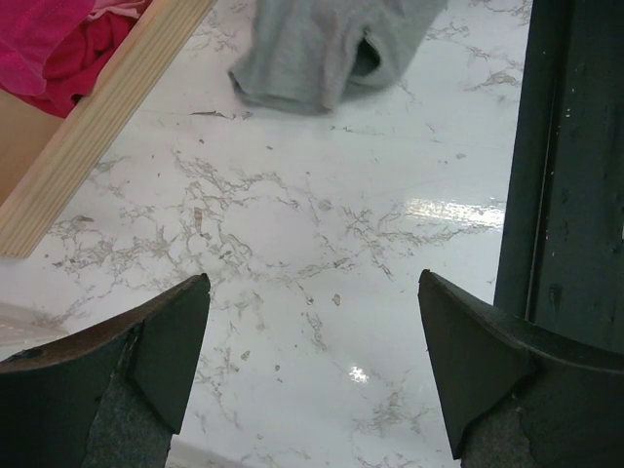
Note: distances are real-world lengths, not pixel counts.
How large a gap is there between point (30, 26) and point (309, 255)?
0.261 metres

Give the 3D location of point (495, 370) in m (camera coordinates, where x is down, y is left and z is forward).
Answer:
(0.030, -0.040, 0.086)

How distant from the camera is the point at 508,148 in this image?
35.9 cm

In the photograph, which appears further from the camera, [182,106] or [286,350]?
[182,106]

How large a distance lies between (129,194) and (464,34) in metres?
0.391

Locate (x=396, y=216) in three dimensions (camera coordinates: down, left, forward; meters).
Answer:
(-0.018, -0.075, 0.366)

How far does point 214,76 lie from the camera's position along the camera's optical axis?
42.4 cm

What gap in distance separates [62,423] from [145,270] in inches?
14.31

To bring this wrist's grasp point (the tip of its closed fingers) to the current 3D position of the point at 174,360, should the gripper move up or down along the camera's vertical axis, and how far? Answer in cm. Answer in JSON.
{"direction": "down", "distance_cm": 1.9}

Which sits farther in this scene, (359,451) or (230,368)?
(230,368)

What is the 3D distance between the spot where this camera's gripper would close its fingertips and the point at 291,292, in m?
0.227

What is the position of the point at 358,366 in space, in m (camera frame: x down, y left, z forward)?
(0.120, -0.037, 0.351)

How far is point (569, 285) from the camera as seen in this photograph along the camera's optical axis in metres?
0.330

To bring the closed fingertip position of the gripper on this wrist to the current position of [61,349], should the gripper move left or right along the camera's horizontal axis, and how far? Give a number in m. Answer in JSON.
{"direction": "left", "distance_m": 0.051}

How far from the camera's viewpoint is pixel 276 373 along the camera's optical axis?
0.362 metres

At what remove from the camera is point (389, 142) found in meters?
0.378

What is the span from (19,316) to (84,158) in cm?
18.9

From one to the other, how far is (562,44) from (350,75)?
0.681ft

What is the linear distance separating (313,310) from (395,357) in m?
0.086

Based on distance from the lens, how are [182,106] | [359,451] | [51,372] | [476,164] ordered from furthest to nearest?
[182,106], [476,164], [359,451], [51,372]

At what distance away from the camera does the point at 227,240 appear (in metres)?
0.391

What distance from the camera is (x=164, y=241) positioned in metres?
0.403

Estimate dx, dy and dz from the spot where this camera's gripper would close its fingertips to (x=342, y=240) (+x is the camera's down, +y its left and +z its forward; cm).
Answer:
(-1.4, -2.6, 22.2)

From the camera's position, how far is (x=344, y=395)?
1.145 ft

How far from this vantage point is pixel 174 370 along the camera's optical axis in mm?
113

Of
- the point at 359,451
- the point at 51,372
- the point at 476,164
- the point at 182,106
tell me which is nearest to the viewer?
the point at 51,372

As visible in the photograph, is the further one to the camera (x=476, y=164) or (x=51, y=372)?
(x=476, y=164)
